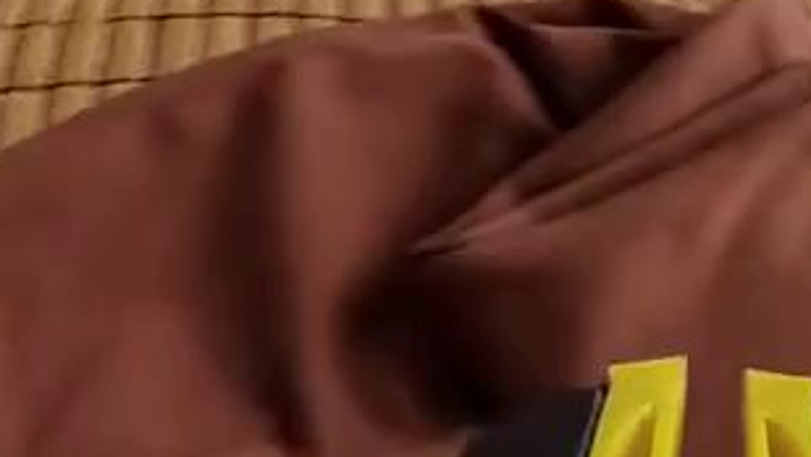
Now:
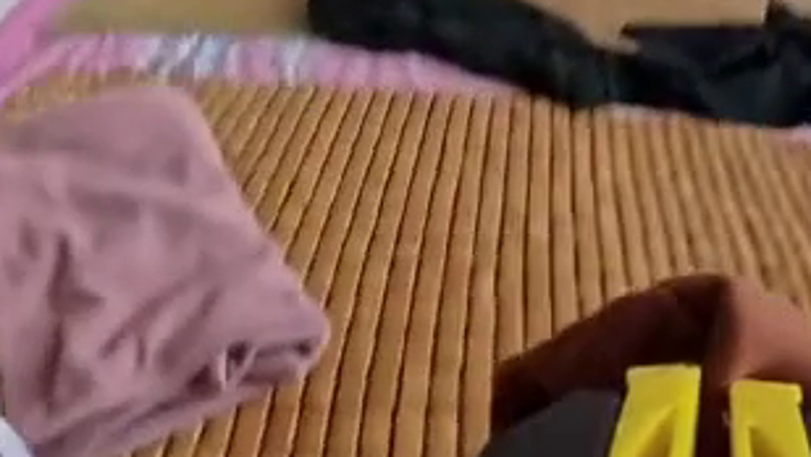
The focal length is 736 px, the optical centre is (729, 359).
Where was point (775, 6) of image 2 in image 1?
out of view
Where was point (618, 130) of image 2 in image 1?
out of view
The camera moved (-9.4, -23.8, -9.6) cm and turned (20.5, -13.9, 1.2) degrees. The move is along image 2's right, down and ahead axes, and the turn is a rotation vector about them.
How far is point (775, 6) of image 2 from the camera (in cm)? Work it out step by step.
Same point in image 1: out of view, so can't triangulate
Depth ~ 143.4 cm
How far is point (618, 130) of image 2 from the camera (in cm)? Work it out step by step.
Same point in image 1: out of view, so can't triangulate
Depth ~ 103.8 cm
